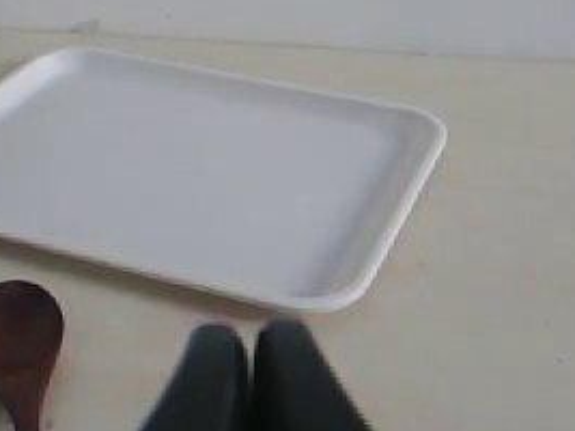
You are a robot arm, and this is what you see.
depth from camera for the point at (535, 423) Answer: approx. 41 cm
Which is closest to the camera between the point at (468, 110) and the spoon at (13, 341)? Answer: the spoon at (13, 341)
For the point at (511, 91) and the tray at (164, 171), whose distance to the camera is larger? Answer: the point at (511, 91)
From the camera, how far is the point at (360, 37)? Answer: approx. 68 cm
